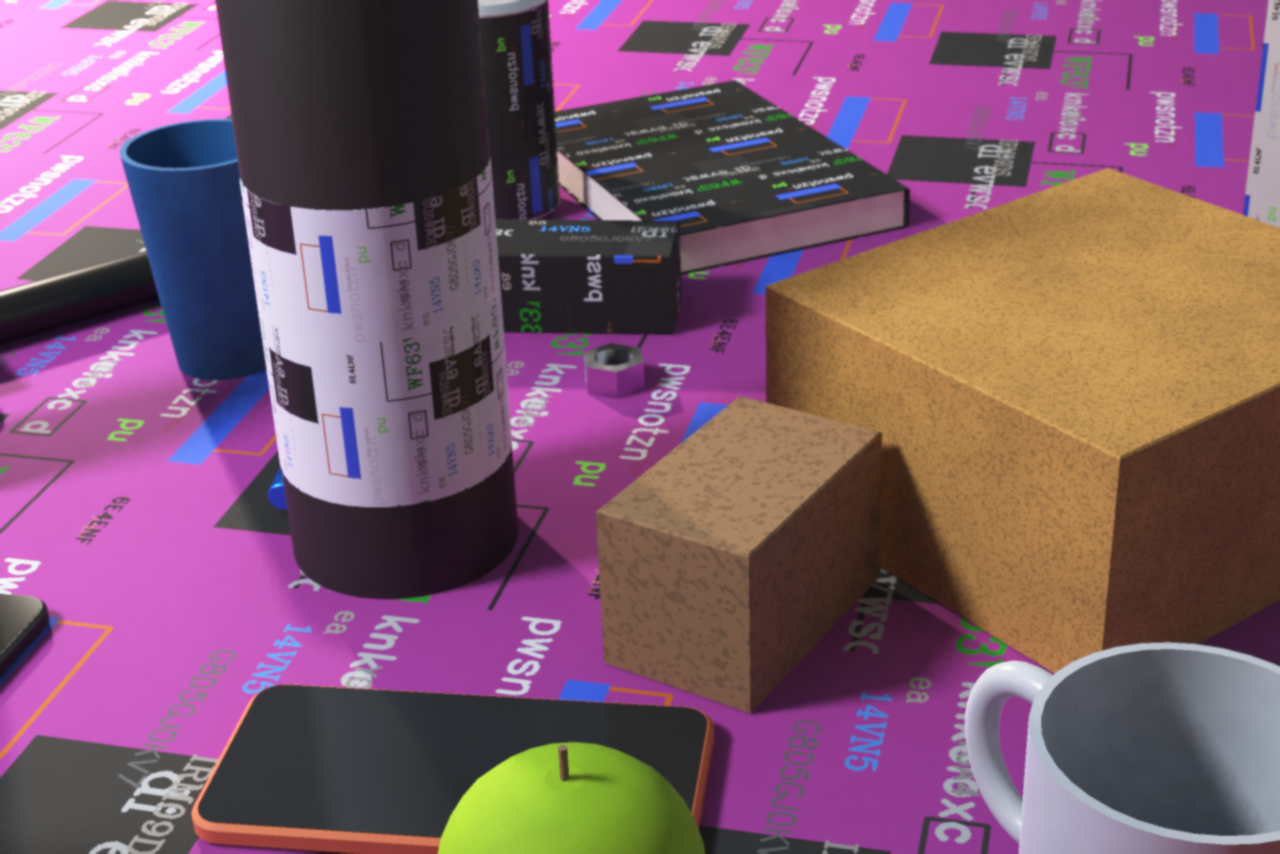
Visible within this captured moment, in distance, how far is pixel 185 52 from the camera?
1.337 m

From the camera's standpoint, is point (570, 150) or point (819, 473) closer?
point (819, 473)

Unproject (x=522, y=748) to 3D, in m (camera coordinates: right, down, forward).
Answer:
(-0.038, 0.104, 0.619)

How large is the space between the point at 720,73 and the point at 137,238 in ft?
1.346

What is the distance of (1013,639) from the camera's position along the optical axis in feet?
2.197

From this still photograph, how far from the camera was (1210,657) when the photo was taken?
52.0cm

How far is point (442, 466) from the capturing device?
0.694 m

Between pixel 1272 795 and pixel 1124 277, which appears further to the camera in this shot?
pixel 1124 277

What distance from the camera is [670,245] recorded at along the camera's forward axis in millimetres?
898

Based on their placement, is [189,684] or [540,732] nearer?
[540,732]

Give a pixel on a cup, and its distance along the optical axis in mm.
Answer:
(198, 244), 842 mm

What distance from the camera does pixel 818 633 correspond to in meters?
0.677

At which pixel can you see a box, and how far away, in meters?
(1061, 410), 0.628 meters

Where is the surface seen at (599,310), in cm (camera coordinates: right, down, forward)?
(-1.9, -5.5, 90.4)

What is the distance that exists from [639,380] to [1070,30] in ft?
1.957

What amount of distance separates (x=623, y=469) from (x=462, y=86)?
0.678 ft

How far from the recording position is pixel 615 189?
3.327 ft

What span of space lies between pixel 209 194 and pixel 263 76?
0.214 metres

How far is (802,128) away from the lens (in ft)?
3.569
